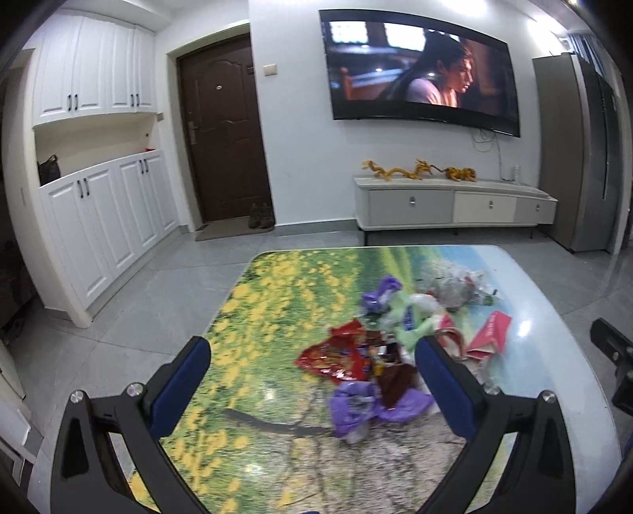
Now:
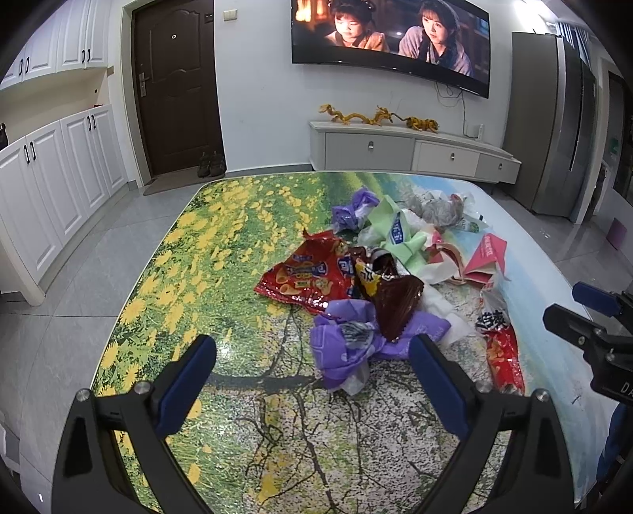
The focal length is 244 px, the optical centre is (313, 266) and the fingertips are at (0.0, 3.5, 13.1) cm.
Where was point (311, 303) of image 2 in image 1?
[335, 376]
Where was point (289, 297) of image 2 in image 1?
[319, 370]
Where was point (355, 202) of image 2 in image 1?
[381, 288]
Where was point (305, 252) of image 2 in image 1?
[332, 341]
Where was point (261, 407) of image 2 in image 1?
[290, 445]
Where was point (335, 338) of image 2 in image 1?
[343, 406]
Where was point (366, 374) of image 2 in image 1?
[366, 431]
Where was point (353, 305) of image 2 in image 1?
[359, 385]
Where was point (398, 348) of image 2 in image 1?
[392, 414]
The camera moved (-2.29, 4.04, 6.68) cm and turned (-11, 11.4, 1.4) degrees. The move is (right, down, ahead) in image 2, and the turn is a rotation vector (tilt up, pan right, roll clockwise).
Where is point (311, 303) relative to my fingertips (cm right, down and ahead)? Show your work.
Match in image 1: (335, 376)
Lens distortion: too large to triangulate
Estimated depth ~ 19.9 cm
Right of the camera = (x - centre x) * depth / focal length = (311 - 313) * 19.9 / 244 = -0.2 cm
Down from the camera = (y - centre y) * depth / focal length = (303 - 266) * 19.9 / 244 = 3.0 cm
From the fingertips = (right, down, depth) - fingertips = (-0.2, 3.0, 19.9) - (0.0, 3.5, 13.1) = (-0.2, -0.5, 6.8) cm
Between the fingers? no
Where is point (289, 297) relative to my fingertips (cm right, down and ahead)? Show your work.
Match in image 1: (319, 370)
Lens distortion: too large to triangulate
Estimated depth ~ 20.5 cm
Right of the camera = (x - centre x) * depth / focal length = (289 - 313) * 20.5 / 244 = -2.0 cm
Down from the camera = (y - centre y) * depth / focal length = (297 - 266) * 20.5 / 244 = 2.6 cm
From the fingertips = (right, down, depth) - fingertips = (-2.0, 2.6, 20.5) - (0.0, 3.5, 13.1) = (-2.0, -0.9, 7.4) cm
Between the fingers? no
